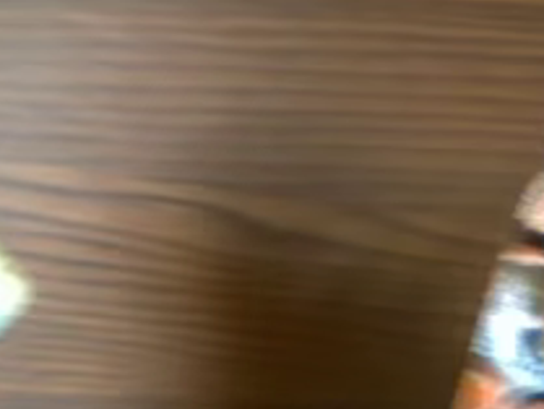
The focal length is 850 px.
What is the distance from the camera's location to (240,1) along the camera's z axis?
30.5 cm

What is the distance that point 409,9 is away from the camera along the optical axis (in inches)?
13.62

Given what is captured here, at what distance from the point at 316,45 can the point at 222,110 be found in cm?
4.8

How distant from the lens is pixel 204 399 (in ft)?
0.962

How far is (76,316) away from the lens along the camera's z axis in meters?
0.269

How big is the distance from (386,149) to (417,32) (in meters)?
0.049

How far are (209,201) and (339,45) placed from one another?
0.081 m

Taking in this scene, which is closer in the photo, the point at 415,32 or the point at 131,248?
the point at 131,248

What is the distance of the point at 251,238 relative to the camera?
0.305 m

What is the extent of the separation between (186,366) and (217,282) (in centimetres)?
3.1

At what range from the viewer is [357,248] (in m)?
0.330

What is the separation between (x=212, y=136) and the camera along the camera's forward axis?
29.7 cm

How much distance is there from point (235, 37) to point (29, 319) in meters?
0.122

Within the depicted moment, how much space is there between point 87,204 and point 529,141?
0.655ft

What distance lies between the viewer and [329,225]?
0.323 m

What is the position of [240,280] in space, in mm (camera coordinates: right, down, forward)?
(-12, 27, 302)

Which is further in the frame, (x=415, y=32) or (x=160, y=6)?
(x=415, y=32)

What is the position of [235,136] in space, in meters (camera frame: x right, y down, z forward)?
(-0.014, -0.024, 0.302)

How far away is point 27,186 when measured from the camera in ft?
0.856

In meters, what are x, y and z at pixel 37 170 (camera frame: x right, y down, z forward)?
(-0.075, -0.011, 0.263)
